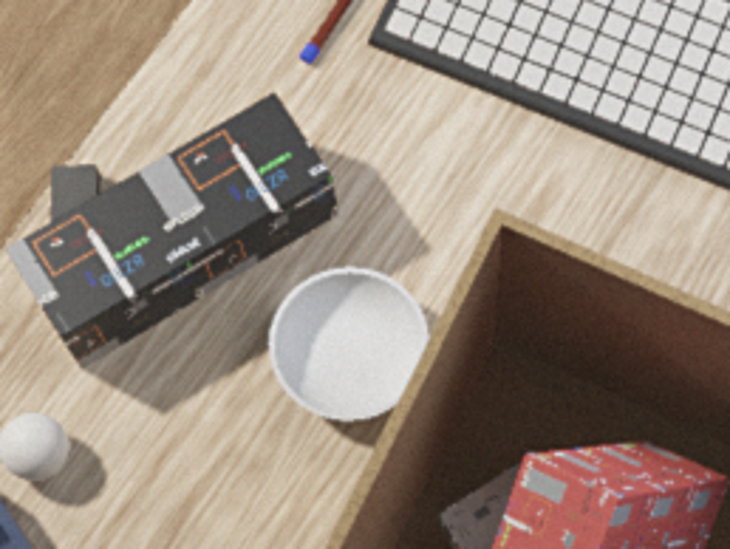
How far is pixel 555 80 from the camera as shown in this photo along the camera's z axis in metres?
1.34

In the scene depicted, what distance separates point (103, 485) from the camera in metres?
1.28

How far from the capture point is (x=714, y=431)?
1.25 metres

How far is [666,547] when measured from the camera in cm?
109.3
